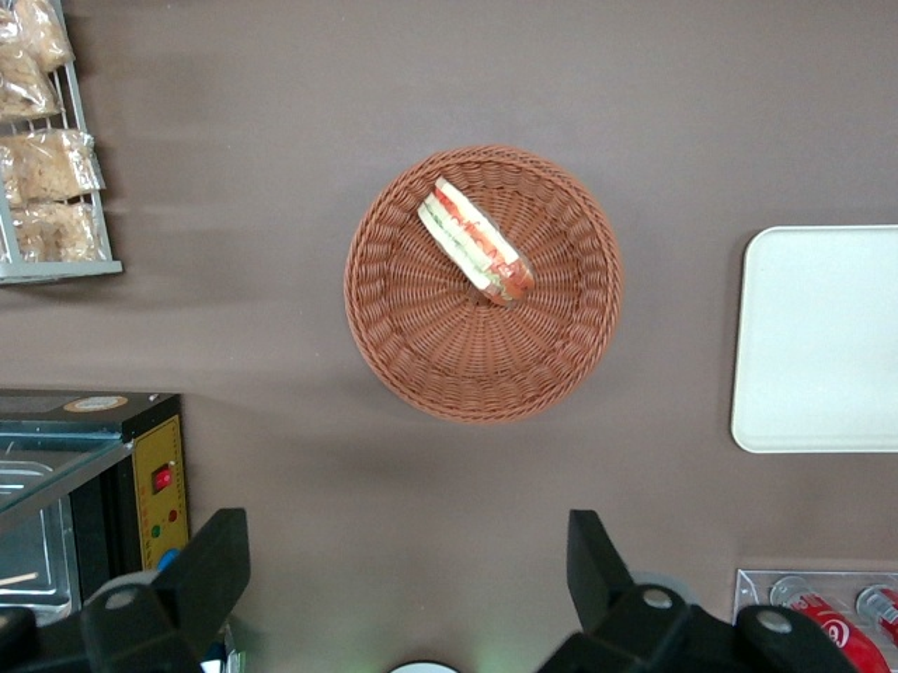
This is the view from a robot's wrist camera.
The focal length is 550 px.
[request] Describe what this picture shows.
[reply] A wrapped sandwich lies in a round woven basket on a greyish-brown surface, with a pale tray, a rack of bagged food, a small oven-like appliance and red cans around it, and black gripper parts at the bottom edge.
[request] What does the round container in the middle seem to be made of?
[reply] It seems to be made of woven wicker or a similar woven material.
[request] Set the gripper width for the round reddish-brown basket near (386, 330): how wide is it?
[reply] 29.2 cm
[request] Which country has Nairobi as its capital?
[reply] Kenya
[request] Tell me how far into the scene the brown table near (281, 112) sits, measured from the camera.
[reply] 60.1 cm
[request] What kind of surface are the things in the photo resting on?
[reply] They are on a smooth, plain greyish-brown surface.
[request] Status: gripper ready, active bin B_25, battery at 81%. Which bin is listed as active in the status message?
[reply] B_25
